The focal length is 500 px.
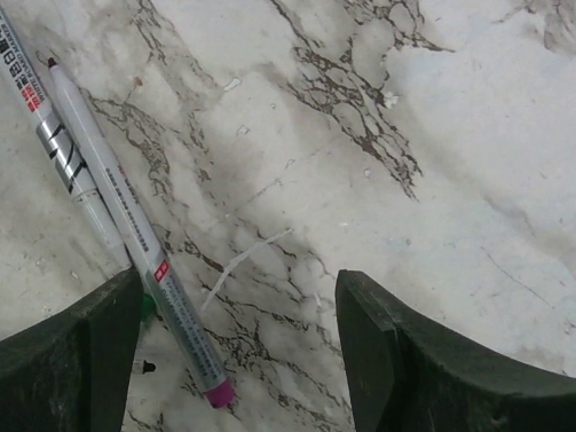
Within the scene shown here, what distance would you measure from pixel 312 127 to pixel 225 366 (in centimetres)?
9.2

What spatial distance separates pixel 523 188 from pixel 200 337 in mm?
134

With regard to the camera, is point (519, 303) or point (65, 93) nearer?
point (65, 93)

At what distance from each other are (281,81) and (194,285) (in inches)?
3.16

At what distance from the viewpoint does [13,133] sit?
16.7cm

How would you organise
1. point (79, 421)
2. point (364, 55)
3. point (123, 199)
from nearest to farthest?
point (79, 421) → point (123, 199) → point (364, 55)

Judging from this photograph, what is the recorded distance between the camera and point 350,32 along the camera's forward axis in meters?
0.187

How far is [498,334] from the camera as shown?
0.192 metres

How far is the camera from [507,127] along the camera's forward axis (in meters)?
0.195

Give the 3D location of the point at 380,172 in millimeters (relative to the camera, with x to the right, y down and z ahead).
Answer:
(34, -16, 187)

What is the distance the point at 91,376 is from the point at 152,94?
107 mm

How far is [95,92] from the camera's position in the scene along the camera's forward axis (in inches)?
6.76

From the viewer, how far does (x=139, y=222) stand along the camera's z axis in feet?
0.552

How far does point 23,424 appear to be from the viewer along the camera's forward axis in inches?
2.79

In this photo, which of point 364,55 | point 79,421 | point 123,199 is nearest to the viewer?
point 79,421

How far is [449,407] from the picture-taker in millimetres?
66

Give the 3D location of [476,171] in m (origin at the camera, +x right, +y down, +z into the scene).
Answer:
(0.072, -0.017, 0.193)

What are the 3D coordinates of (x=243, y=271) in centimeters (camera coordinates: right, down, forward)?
(-1.6, 2.0, 17.8)

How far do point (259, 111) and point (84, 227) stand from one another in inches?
2.94

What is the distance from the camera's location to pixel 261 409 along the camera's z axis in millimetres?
178

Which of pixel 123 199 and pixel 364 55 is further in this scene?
pixel 364 55

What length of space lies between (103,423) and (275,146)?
109 mm
